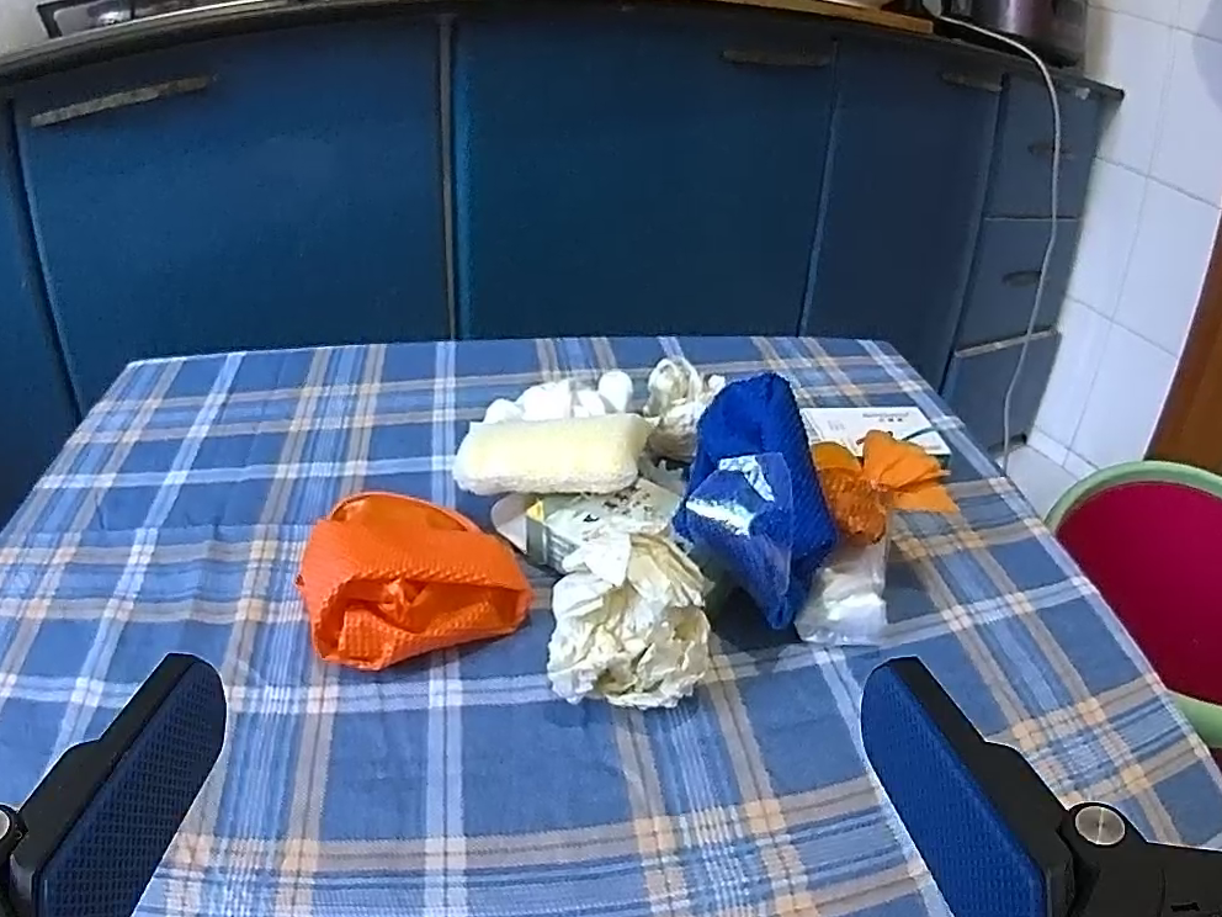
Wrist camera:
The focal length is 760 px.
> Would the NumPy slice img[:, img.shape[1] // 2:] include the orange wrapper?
yes
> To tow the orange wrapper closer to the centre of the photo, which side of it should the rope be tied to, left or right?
left
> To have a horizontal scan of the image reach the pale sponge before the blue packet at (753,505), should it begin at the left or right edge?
left
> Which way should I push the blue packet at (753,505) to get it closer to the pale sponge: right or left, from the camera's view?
left
